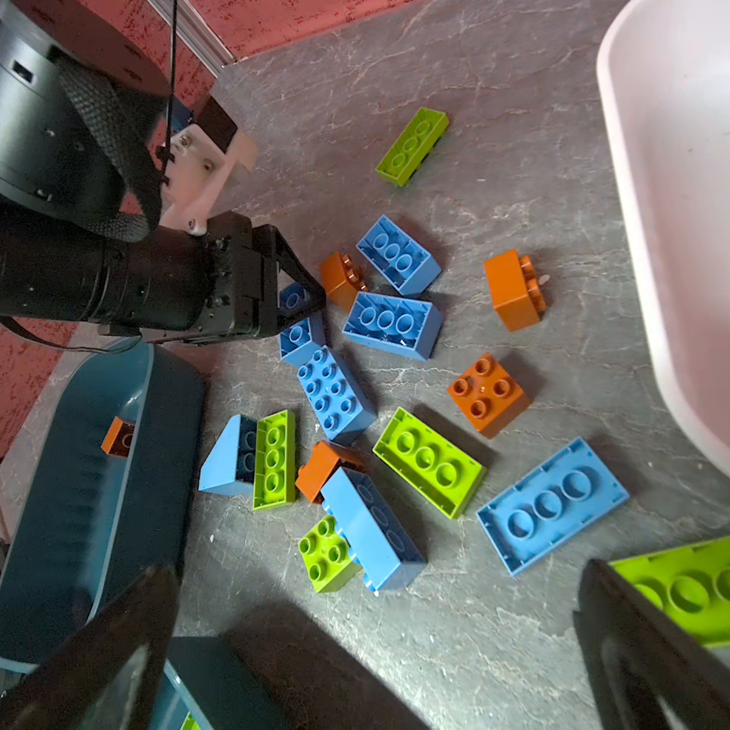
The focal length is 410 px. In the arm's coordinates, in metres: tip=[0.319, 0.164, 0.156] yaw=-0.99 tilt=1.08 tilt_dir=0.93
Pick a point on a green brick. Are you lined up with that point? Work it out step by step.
Green brick: at (719, 586)
Going straight down, the gripper lands at: (522, 594)
Offset right in the picture: about 0.078 m
Offset up in the picture: about 0.002 m
Picture right, in the arm's axes = (cos(yaw), sin(yaw)) = (cos(-0.99), sin(-0.99)) = (0.549, -0.836)
Picture up, in the arm's axes = (-sin(yaw), cos(yaw)) = (0.836, 0.549)
Move = offset right * picture right + offset up * picture up = 0.078 * (0.549, -0.836) + 0.002 * (0.836, 0.549) = (0.044, -0.064) m
New position = tip + move = (0.319, 0.164) + (0.044, -0.064) = (0.363, 0.100) m
Length of the move = sqrt(0.044^2 + (-0.064)^2) = 0.078 m
Lined up (within 0.02 m)? 0.078 >= 0.02, so no
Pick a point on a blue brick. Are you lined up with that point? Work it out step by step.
Blue brick: at (569, 490)
Going straight down, the gripper lands at: (522, 594)
Offset right in the picture: about 0.033 m
Offset up in the picture: about 0.041 m
Picture right, in the arm's axes = (cos(yaw), sin(yaw)) = (cos(-0.99), sin(-0.99)) = (0.549, -0.836)
Picture up, in the arm's axes = (-sin(yaw), cos(yaw)) = (0.836, 0.549)
Move = offset right * picture right + offset up * picture up = 0.033 * (0.549, -0.836) + 0.041 * (0.836, 0.549) = (0.052, -0.005) m
New position = tip + move = (0.319, 0.164) + (0.052, -0.005) = (0.371, 0.159) m
Length of the move = sqrt(0.052^2 + (-0.005)^2) = 0.052 m
Lined up (within 0.02 m)? 0.052 >= 0.02, so no
